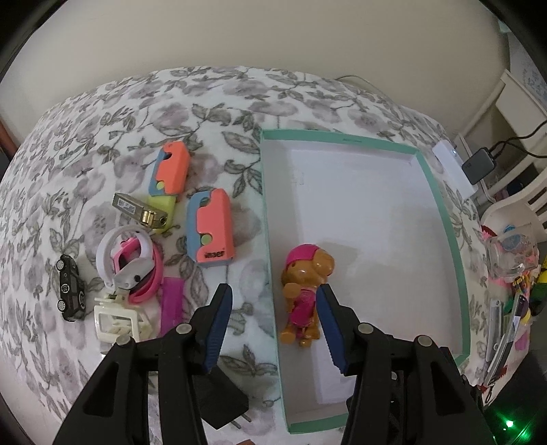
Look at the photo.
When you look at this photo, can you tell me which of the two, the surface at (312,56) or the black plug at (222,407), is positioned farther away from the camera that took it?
The surface at (312,56)
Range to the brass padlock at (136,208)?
168 mm
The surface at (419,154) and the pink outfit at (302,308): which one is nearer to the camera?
The pink outfit at (302,308)
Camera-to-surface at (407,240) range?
211 mm
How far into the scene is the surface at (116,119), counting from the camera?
253 mm
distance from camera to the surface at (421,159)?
235 mm
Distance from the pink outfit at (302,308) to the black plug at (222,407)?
104 mm
